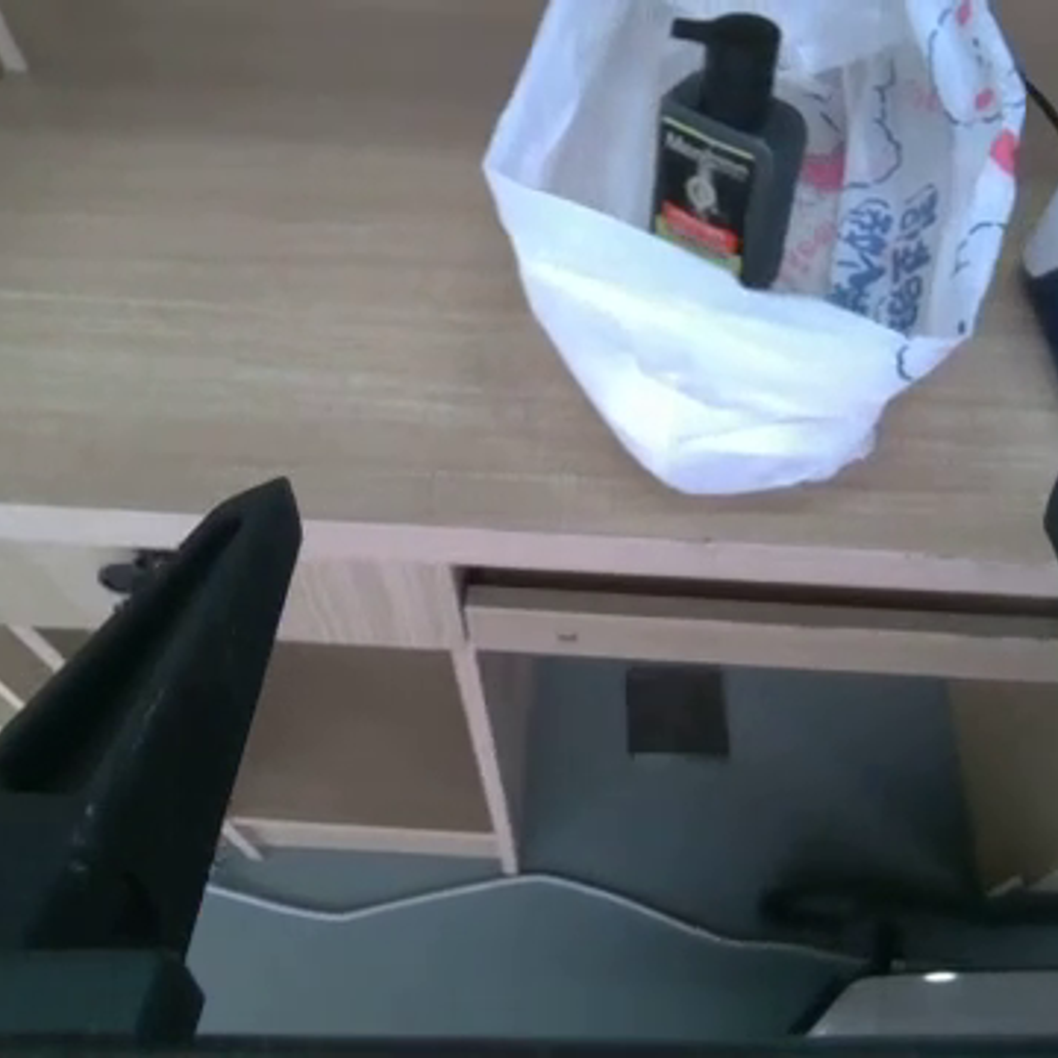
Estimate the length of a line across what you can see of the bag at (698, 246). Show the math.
Real span ≈ 20.9 cm
Endpoints: (515, 246), (1000, 246)
Apparent span = 1000 - 515 = 485 px
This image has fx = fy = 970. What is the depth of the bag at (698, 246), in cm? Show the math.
Distance from the camera = focal length · real span / apparent span = 970 · 20.9 / 485 = 41.8 cm
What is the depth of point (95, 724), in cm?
9.2
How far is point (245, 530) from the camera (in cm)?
11.6
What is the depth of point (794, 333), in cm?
38.0
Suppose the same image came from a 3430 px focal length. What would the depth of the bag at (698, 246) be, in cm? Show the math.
Distance from the camera = focal length · real span / apparent span = 3430 · 20.9 / 485 = 147.8 cm
